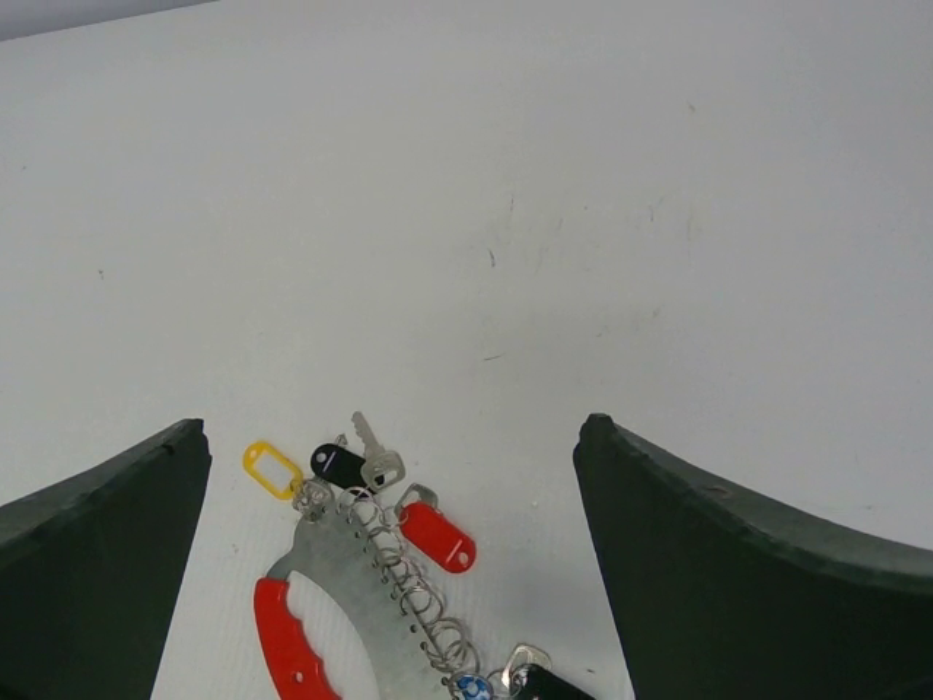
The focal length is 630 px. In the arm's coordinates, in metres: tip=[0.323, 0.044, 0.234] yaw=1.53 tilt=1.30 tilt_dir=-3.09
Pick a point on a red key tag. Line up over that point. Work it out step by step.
Red key tag: pixel (429, 531)
Going straight down, the gripper lands at: (522, 540)
Error right in the image ≈ -0.051 m
Error up in the image ≈ 0.007 m
Image right, in the arm's axes = (cos(yaw), sin(yaw)) = (cos(1.53), sin(1.53)) = (0.041, 0.999)
Image up, in the arm's axes = (-sin(yaw), cos(yaw)) = (-0.999, 0.041)
Move = error right × image right + error up × image up = -0.051 × (0.041, 0.999) + 0.007 × (-0.999, 0.041) = (-0.009, -0.051) m
Target = tip + move = (0.323, 0.044) + (-0.009, -0.051) = (0.314, -0.007) m
Distance to move = √((-0.009)² + (-0.051)²) = 0.052 m
Lined up before moving (within 0.02 m)? 0.052 ≥ 0.02, so no
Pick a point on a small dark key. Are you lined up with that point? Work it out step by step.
Small dark key: pixel (334, 463)
Going straight down, the gripper lands at: (522, 540)
Error right in the image ≈ -0.111 m
Error up in the image ≈ 0.051 m
Image right, in the arm's axes = (cos(yaw), sin(yaw)) = (cos(1.53), sin(1.53)) = (0.041, 0.999)
Image up, in the arm's axes = (-sin(yaw), cos(yaw)) = (-0.999, 0.041)
Move = error right × image right + error up × image up = -0.111 × (0.041, 0.999) + 0.051 × (-0.999, 0.041) = (-0.055, -0.109) m
Target = tip + move = (0.323, 0.044) + (-0.055, -0.109) = (0.268, -0.065) m
Distance to move = √((-0.055)² + (-0.109)²) = 0.122 m
Lined up (within 0.02 m)? 0.122 ≥ 0.02, so no
